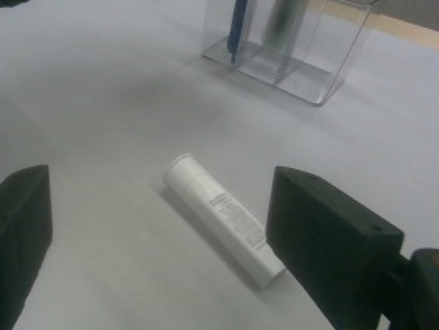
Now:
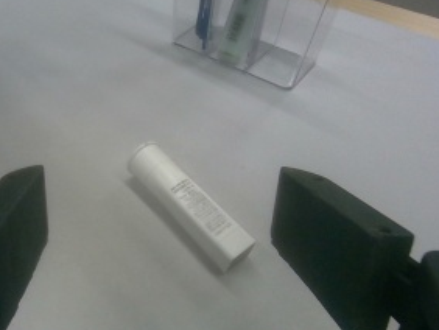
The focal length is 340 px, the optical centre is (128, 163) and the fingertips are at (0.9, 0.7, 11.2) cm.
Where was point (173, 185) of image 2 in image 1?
[211, 198]
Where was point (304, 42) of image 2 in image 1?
[337, 60]
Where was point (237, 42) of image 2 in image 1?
[266, 57]
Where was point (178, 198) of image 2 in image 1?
[217, 212]
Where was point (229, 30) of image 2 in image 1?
[262, 46]
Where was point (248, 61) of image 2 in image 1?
[278, 76]
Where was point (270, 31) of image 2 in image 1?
[301, 49]
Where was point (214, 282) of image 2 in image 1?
[250, 296]
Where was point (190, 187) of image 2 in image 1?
[228, 201]
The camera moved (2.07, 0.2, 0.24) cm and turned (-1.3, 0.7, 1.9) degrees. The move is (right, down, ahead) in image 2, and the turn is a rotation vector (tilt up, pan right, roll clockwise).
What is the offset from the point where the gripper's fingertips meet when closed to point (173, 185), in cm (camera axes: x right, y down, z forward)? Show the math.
Match in image 1: (211, 198)
Lens distortion: small
With the camera's turn undone = (211, 198) rotated by (1.3, -0.7, -1.9) degrees = (207, 187)
Parallax in x = 207 - 173 = 34 px
Pixels from centre = 207 - 128 = 79 px
Depth = (focal length * move right - pixels from centre * move ahead) / parallax = (340 * 2.07 - 79 * 0.24) / 34 = (703.8 - 18.96) / 34 = 684.84 / 34 = 20.1 cm
Right of the camera = (x - centre x) * depth / focal length = (173 - 128) * 20.1 / 340 = 2.7 cm
Down from the camera = (y - centre y) * depth / focal length = (185 - 163) * 20.1 / 340 = 1.3 cm
Offset = (right, down, depth) - fingertips = (2.7, 1.3, 20.1) - (0.9, 0.7, 11.2) = (1.8, 0.6, 8.9) cm
Between the fingers? no
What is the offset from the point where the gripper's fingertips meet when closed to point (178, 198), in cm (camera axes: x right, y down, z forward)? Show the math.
Match in image 1: (217, 212)
Lens distortion: small
With the camera's turn undone = (217, 212) rotated by (1.3, -0.7, -1.9) degrees = (214, 201)
Parallax in x = 214 - 178 = 36 px
Pixels from centre = 214 - 128 = 86 px
Depth = (focal length * move right - pixels from centre * move ahead) / parallax = (340 * 2.07 - 86 * 0.24) / 36 = (703.8 - 20.64) / 36 = 683.16 / 36 = 19.0 cm
Right of the camera = (x - centre x) * depth / focal length = (178 - 128) * 19.0 / 340 = 2.8 cm
Down from the camera = (y - centre y) * depth / focal length = (198 - 163) * 19.0 / 340 = 2.0 cm
Offset = (right, down, depth) - fingertips = (2.8, 2.0, 19.0) - (0.9, 0.7, 11.2) = (1.9, 1.3, 7.8) cm
Between the fingers? no
